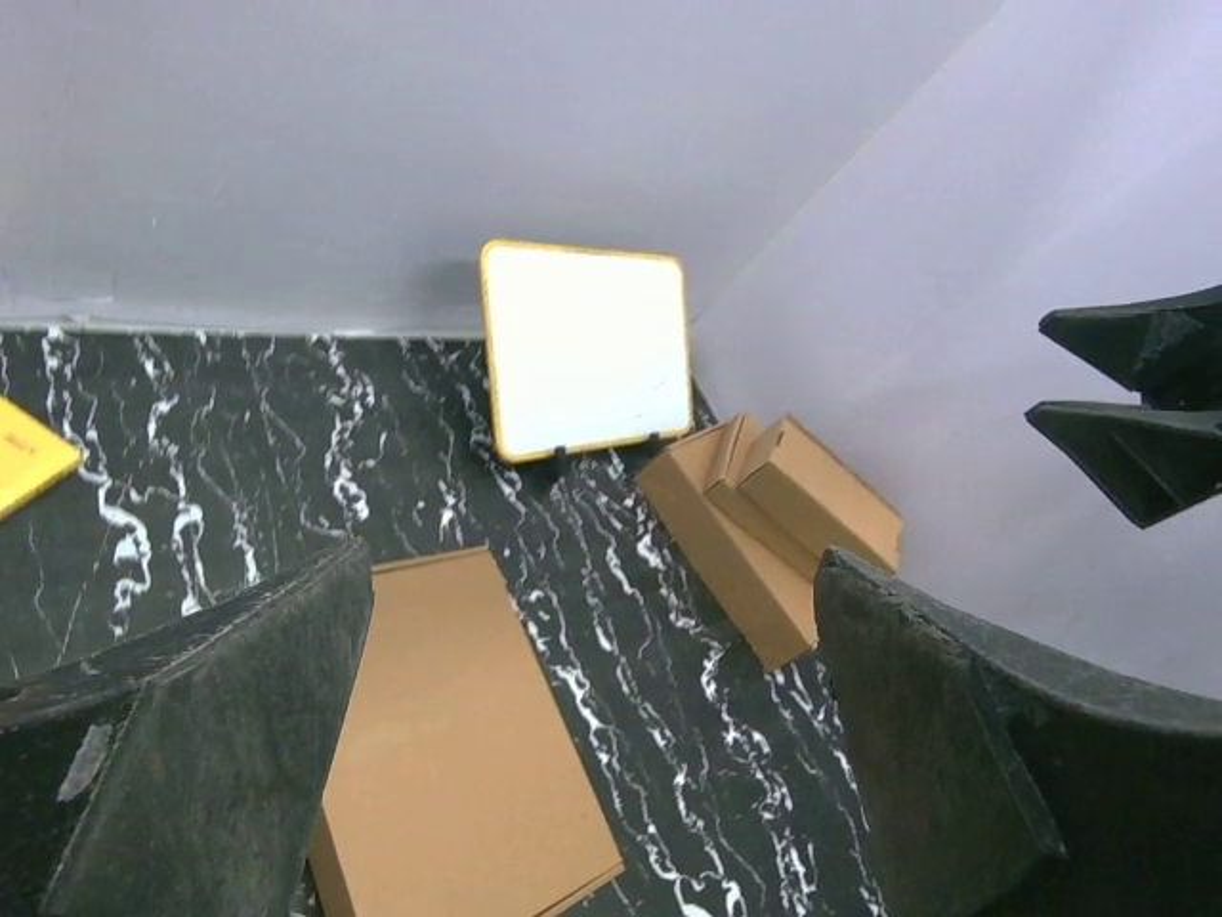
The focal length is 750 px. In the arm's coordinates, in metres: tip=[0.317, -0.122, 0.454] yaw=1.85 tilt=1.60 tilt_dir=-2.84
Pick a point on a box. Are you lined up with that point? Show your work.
Box: pixel (459, 746)
Where the gripper would land if lowered straight down: below the image
Offset right in the image ≈ 0.130 m
Offset up in the image ≈ 0.109 m
Image right, in the arm's axes = (cos(yaw), sin(yaw)) = (cos(1.85), sin(1.85)) = (-0.276, 0.961)
Image up, in the arm's axes = (-sin(yaw), cos(yaw)) = (-0.961, -0.276)
Move = offset right × image right + offset up × image up = 0.130 × (-0.276, 0.961) + 0.109 × (-0.961, -0.276) = (-0.141, 0.095) m
New position = tip + move = (0.317, -0.122) + (-0.141, 0.095) = (0.176, -0.027) m
Distance to move = √((-0.141)² + 0.095²) = 0.170 m
Lined up (within 0.02 m)? 0.170 ≥ 0.02, so no
